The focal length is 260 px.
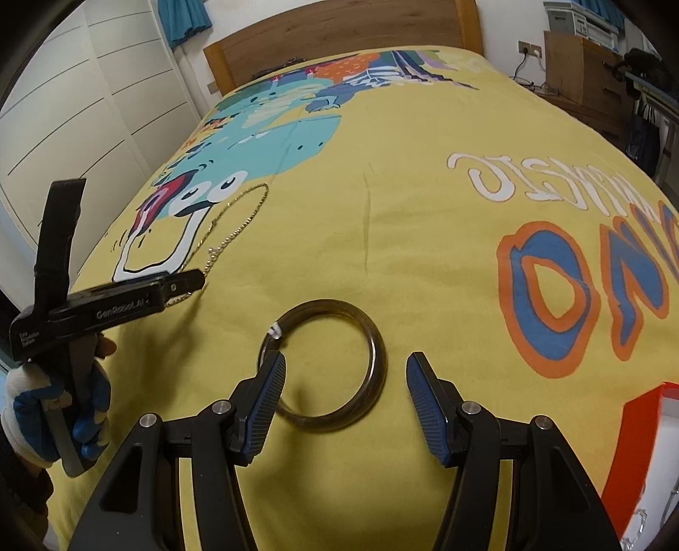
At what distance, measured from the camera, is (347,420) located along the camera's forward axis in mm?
117

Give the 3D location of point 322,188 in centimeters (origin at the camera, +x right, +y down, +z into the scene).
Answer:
(-2.2, -10.0, 24.5)

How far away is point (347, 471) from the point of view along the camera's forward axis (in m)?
0.103

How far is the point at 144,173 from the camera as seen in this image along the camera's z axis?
963 mm

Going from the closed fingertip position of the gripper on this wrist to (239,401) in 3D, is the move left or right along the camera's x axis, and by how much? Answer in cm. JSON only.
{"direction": "left", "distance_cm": 3.7}

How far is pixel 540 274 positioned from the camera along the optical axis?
135 mm

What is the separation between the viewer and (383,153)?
0.270 metres

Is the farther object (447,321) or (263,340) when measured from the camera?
(263,340)

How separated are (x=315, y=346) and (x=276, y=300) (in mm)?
47

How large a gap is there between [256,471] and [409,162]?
0.293m

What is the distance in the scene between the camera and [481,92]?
44.3cm

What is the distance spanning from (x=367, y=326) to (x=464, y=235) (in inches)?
3.82

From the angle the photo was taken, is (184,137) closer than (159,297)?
No

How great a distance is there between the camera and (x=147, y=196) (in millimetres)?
496

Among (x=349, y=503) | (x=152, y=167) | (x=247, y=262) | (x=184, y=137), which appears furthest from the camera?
(x=184, y=137)

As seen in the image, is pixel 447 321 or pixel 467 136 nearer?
pixel 447 321

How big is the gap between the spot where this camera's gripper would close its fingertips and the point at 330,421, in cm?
3.2

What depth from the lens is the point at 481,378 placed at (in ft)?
0.373

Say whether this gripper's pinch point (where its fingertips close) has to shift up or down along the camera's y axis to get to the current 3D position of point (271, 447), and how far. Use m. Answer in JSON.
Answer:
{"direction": "down", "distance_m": 0.048}

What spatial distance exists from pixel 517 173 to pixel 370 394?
246 millimetres

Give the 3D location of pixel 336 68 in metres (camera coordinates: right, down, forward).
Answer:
(-0.037, -0.899, 0.778)

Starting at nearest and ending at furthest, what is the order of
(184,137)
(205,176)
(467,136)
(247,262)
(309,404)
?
(309,404) → (247,262) → (467,136) → (205,176) → (184,137)

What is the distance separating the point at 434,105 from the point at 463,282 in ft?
1.404

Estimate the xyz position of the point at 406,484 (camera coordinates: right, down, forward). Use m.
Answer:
(0.028, 0.089, 0.093)

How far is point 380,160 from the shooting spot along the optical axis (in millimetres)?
262

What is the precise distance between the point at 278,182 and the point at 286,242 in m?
0.117

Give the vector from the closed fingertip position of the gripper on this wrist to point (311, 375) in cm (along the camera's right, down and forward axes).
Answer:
(-1.9, 1.0, 0.8)
